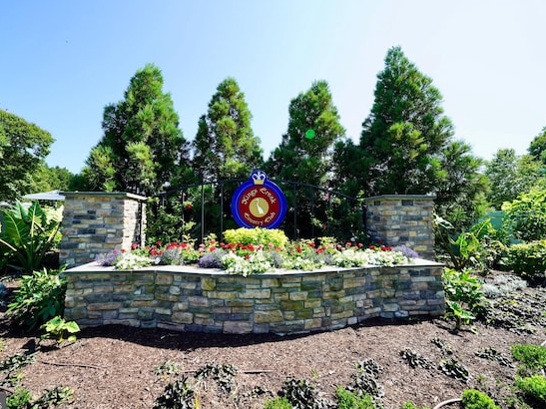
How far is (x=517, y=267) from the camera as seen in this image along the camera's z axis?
21.7ft

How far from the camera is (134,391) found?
2.33 m

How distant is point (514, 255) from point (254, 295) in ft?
23.0

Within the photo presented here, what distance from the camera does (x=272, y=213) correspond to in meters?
6.16

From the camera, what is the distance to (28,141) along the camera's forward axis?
1228 cm

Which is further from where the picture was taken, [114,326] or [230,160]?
[230,160]

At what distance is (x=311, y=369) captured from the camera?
9.10 feet

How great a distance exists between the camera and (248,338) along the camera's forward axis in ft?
11.0

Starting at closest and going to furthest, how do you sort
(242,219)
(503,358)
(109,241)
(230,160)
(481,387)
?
1. (481,387)
2. (503,358)
3. (109,241)
4. (242,219)
5. (230,160)

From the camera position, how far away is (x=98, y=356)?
2.83 meters

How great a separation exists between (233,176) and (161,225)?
2524 mm

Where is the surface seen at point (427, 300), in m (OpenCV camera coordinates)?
(2.51, 1.58, 4.29)

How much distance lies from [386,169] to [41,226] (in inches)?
382

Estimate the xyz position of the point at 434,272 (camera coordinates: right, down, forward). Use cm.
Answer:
(265, 113, 433)

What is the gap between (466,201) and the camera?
314 inches

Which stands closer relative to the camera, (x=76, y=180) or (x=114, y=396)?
(x=114, y=396)

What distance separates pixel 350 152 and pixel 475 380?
6.41 m

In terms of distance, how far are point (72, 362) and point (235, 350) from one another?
1.84m

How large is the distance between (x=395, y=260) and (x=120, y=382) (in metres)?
4.22

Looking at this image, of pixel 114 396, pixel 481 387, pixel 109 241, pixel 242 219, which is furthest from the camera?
pixel 242 219

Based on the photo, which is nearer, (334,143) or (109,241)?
(109,241)

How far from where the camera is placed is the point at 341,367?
2861 millimetres

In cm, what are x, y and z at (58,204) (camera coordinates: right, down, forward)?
(-919, -2, 1009)
